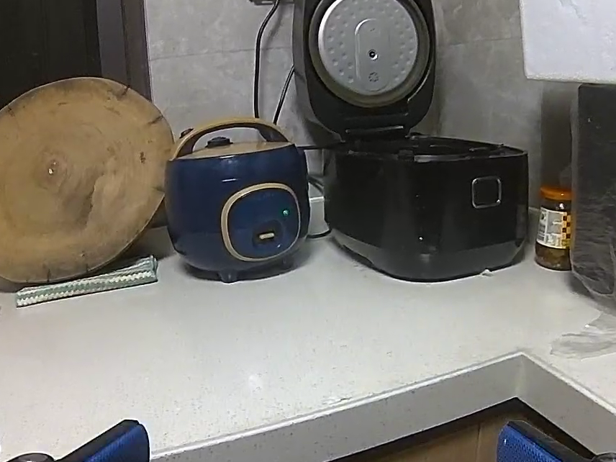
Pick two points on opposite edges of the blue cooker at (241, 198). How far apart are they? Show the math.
Physical size ≈ 20.2 cm
Edges: (165, 203), (307, 195)
Size in pixels = √((307 − 165)² + (203 − 195)²) = 142 px
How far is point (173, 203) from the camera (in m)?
0.724
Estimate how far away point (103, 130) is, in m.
0.763
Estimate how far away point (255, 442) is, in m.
0.432
